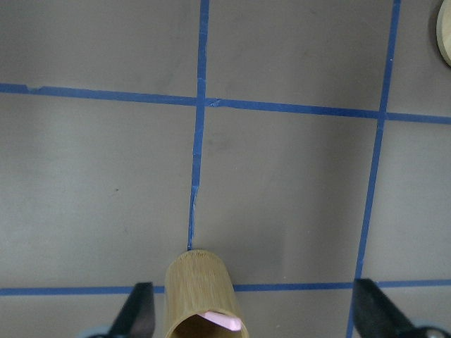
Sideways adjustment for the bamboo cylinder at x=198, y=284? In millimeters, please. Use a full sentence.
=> The lateral move that lines the hand up with the bamboo cylinder at x=198, y=284 is 41 millimetres to the left.
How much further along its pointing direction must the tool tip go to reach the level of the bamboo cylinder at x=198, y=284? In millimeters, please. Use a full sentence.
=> Along where the gripper points, the separation between its tips and the bamboo cylinder at x=198, y=284 is 165 millimetres.
